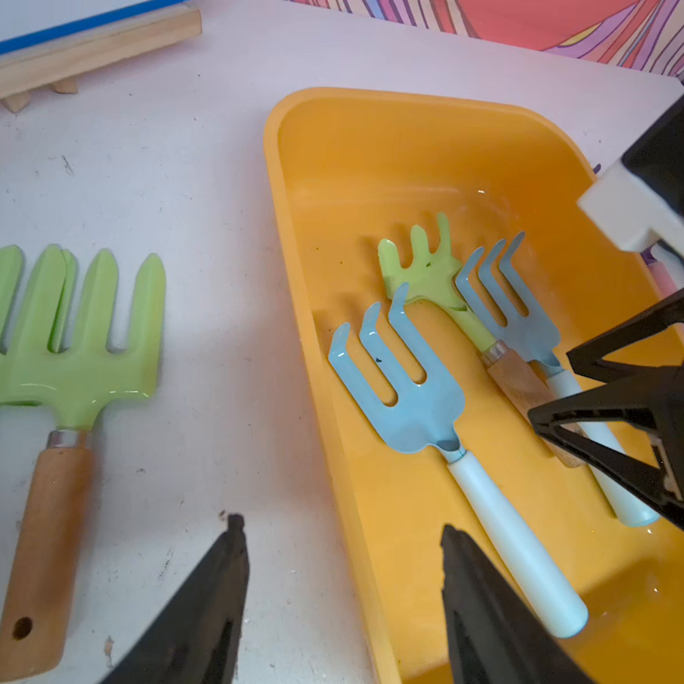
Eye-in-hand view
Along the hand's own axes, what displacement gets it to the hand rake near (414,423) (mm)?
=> Right: 46mm, down: 67mm, forward: 130mm
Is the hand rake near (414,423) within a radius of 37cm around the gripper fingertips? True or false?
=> True
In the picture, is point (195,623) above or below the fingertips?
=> Below
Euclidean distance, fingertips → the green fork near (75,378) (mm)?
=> About 170mm
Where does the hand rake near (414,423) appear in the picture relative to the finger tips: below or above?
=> Above
